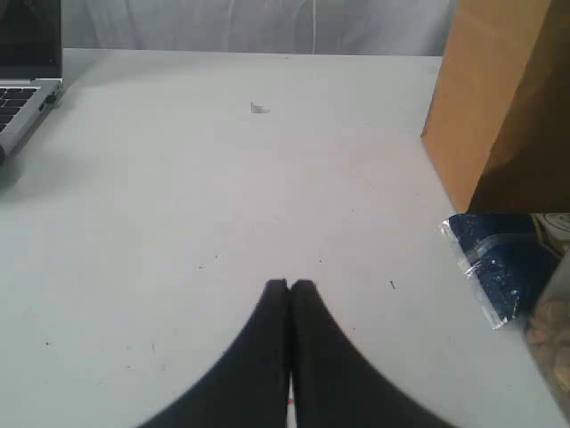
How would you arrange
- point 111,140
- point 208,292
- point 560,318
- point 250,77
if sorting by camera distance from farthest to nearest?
point 250,77 → point 111,140 → point 208,292 → point 560,318

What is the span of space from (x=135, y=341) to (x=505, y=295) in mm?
238

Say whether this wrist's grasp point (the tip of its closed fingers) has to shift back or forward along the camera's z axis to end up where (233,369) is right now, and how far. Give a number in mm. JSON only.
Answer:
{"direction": "back", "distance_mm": 45}

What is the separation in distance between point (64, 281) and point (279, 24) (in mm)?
569

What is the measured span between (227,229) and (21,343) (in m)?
0.156

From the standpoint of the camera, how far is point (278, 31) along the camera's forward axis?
74.1cm

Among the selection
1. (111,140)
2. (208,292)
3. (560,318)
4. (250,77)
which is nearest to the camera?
(560,318)

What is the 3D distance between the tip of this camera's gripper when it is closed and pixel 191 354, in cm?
16.5

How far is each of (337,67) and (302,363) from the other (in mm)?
641

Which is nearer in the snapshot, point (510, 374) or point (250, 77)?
point (510, 374)

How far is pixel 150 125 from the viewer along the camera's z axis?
1.627ft

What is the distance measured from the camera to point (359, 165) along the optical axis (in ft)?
1.451

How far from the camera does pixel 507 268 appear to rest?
0.301 metres

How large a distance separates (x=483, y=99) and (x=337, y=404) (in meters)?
0.334

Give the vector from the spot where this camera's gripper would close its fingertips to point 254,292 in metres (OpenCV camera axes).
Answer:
(-0.022, 0.035, 0.183)

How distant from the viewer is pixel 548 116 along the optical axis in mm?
321

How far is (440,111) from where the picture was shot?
1.375ft

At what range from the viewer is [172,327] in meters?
0.276

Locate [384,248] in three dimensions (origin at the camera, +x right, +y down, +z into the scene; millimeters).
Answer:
(79, 42, 345)

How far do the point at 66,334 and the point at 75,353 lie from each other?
16 millimetres

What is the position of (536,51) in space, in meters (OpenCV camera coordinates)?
(0.166, -0.094, 0.290)

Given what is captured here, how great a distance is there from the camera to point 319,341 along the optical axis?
8.4 cm

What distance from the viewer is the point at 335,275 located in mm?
319

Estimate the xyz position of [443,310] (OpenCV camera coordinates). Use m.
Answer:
(0.108, 0.078, 0.297)

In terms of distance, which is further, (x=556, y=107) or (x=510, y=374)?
(x=556, y=107)

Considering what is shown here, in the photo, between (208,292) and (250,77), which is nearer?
(208,292)

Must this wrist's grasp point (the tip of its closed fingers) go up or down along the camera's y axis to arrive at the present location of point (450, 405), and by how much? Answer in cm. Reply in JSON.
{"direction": "down", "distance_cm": 8.4}
